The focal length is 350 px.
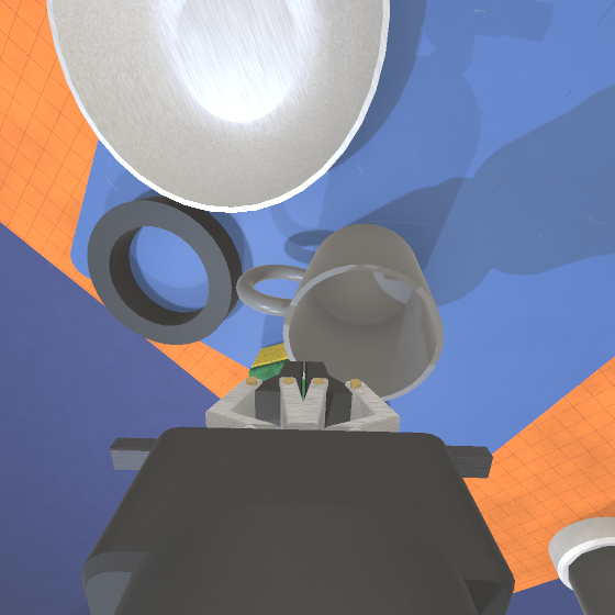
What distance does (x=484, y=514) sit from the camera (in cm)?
33.6

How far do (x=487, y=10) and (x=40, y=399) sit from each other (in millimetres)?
1705

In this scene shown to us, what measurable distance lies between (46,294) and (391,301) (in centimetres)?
127.4

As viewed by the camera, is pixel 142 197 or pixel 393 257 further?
pixel 142 197

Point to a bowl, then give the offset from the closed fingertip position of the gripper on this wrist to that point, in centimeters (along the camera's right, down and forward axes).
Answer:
[223, 89], offset (-5.0, -16.7, 4.7)

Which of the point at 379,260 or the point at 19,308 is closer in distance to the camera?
the point at 379,260

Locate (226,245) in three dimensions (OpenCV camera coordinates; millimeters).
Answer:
(-57, -44, 249)

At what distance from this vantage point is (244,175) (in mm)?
220

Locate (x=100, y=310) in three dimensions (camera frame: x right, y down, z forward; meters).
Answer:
(-0.668, 0.009, 1.141)

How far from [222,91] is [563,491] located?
1.360 feet

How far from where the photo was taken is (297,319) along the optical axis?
20.1 centimetres

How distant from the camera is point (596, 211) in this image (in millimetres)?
216

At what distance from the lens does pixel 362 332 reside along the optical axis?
0.257m

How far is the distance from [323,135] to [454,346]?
6.94 inches

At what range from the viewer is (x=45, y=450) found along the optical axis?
1.490 meters

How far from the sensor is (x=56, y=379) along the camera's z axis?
1303 mm

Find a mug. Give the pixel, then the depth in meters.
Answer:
(357, 310), 0.263 meters

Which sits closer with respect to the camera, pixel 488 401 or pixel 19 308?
pixel 488 401

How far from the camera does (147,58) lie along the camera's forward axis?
0.211 m
